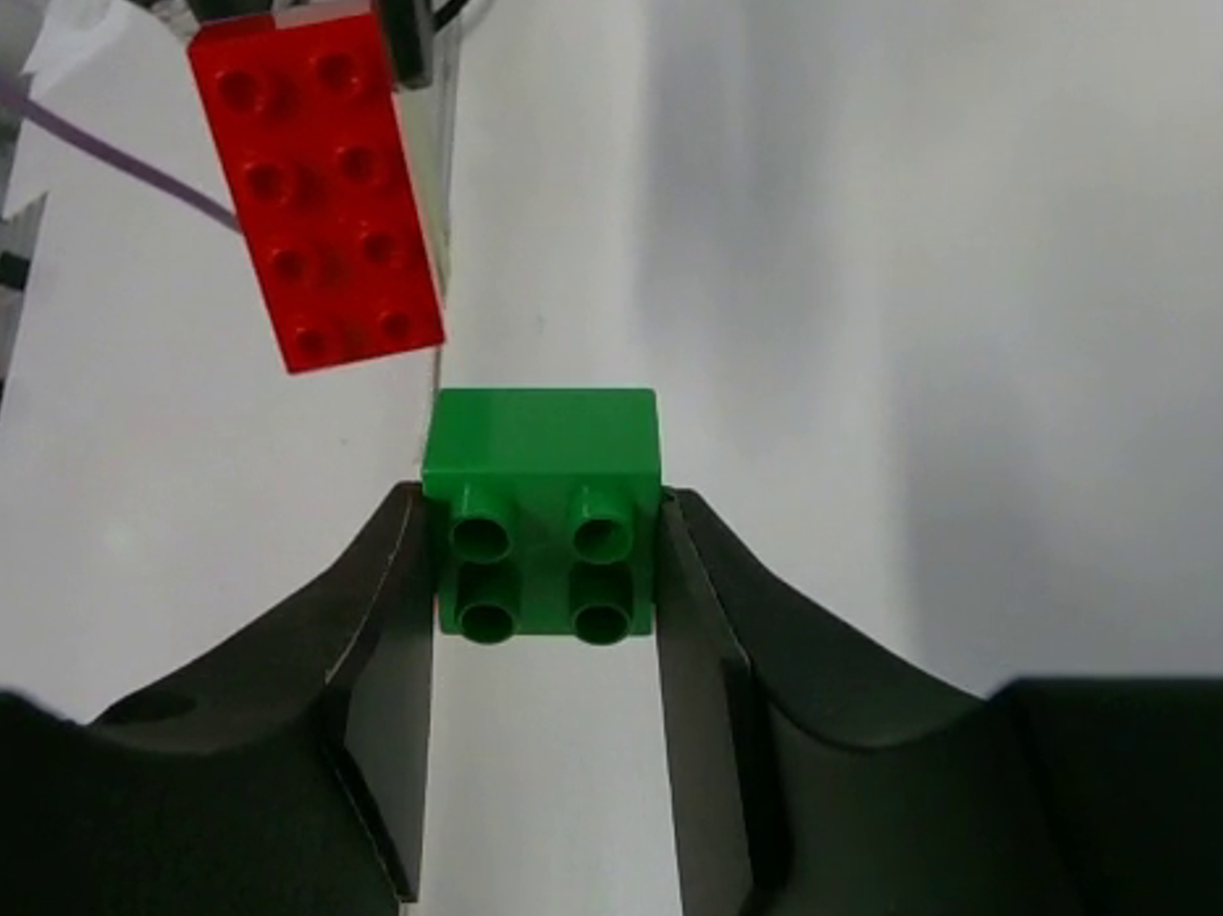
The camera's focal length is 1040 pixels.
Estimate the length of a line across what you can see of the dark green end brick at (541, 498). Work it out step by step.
Real size ≈ 3.5 cm
Edges: (541, 389), (541, 633)
Size in the image = 633 − 389 = 244 px
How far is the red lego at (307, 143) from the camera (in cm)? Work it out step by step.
Real size ≈ 6.4 cm
Edges: (278, 14), (357, 360)
Size in the image = √((357 − 278)² + (360 − 14)²) = 355 px
Distance from the camera = focal length × real size ÷ size in the image = 1040 × 6.4 ÷ 355 = 18.7 cm
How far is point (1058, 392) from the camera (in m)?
0.30
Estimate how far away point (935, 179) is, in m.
0.34
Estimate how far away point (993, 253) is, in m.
0.33
